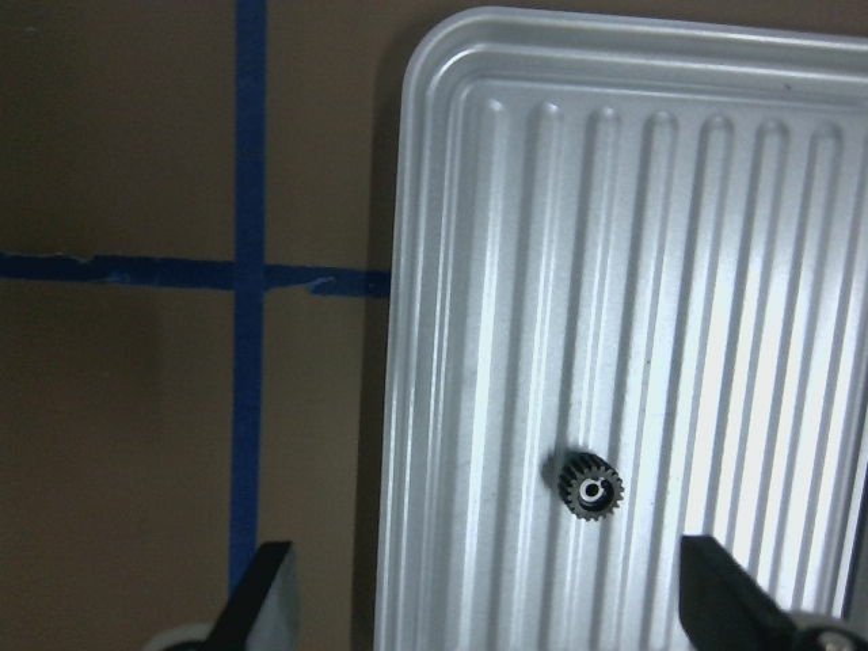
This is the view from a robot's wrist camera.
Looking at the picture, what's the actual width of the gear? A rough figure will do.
approximately 2 centimeters

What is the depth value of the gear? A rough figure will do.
approximately 23 centimeters

